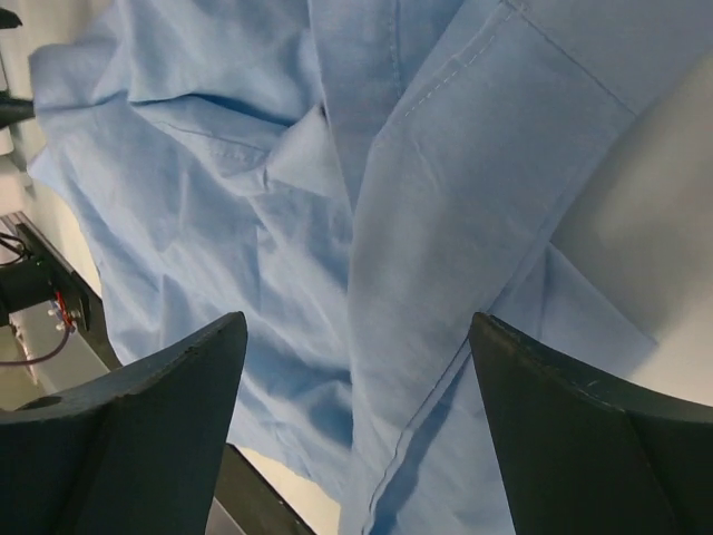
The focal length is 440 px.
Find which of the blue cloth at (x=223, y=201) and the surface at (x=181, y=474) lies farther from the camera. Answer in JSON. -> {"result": "blue cloth at (x=223, y=201)"}
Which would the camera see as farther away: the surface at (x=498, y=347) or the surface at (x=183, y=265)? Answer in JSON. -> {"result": "surface at (x=183, y=265)"}
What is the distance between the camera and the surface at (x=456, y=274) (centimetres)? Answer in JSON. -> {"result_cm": 15.2}
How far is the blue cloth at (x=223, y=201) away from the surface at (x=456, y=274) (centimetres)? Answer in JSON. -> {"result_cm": 17.5}
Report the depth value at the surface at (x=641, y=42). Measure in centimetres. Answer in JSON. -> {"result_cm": 12.5}
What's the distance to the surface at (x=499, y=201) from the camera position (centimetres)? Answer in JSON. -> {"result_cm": 14.1}
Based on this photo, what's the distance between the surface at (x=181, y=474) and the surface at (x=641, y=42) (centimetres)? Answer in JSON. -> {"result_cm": 16.8}
